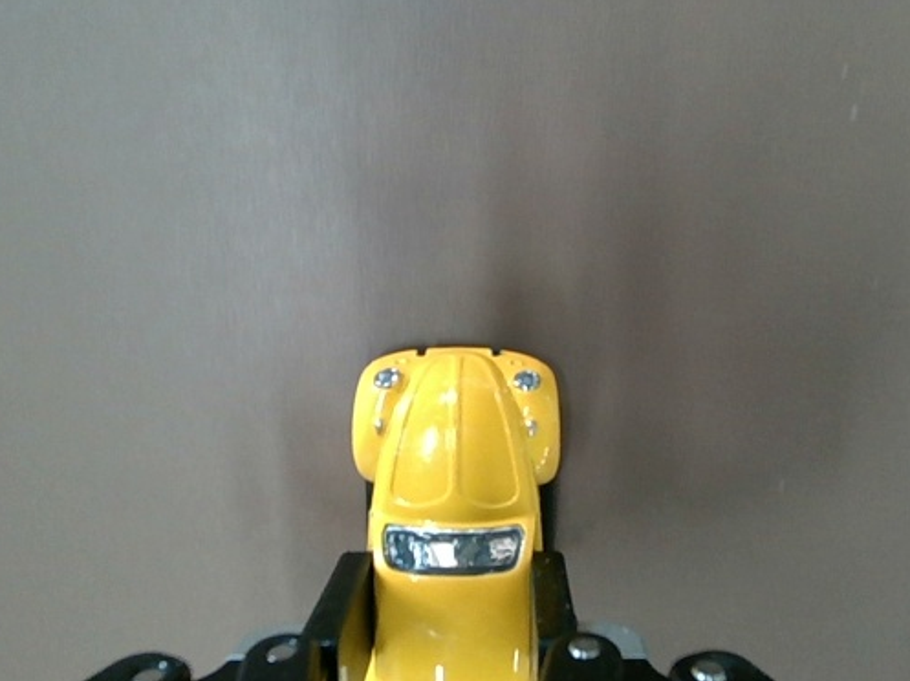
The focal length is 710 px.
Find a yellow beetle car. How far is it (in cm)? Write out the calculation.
Position in the image: (455, 432)
Opposite edges: (370, 551), (539, 551)
Span in pixels = 539 - 370 = 169 px
Physical span ~ 3.3 cm
Distance = focal length * physical span / span in pixels = 710 * 3.3 / 169 = 13.9 cm
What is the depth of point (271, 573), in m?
0.18
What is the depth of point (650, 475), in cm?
18.0
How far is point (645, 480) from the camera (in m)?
0.18
